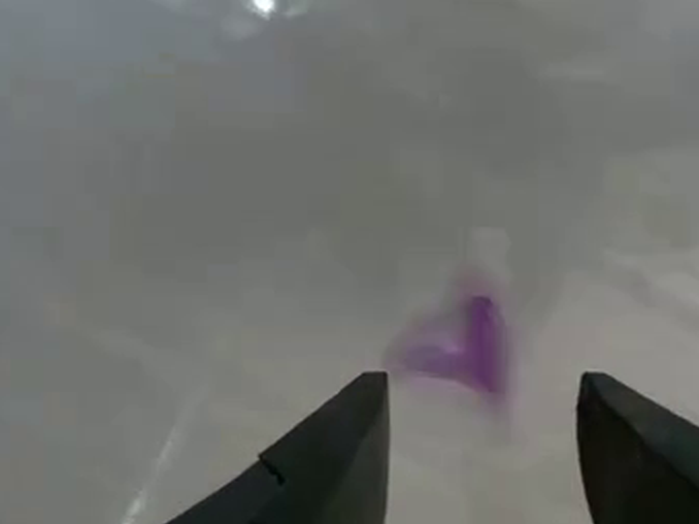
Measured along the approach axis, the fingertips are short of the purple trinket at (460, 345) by 21 millimeters.
